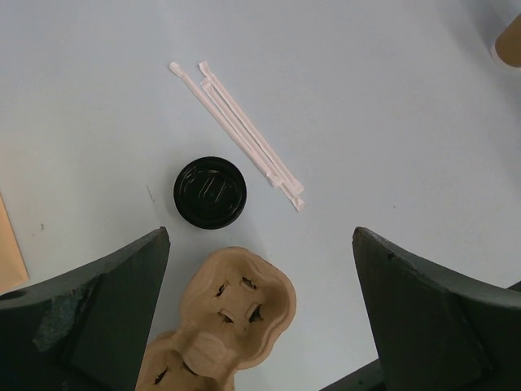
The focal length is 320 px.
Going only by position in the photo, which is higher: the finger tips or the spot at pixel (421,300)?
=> the finger tips
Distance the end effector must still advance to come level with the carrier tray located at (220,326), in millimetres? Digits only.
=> 26
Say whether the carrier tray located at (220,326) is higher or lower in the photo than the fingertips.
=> lower
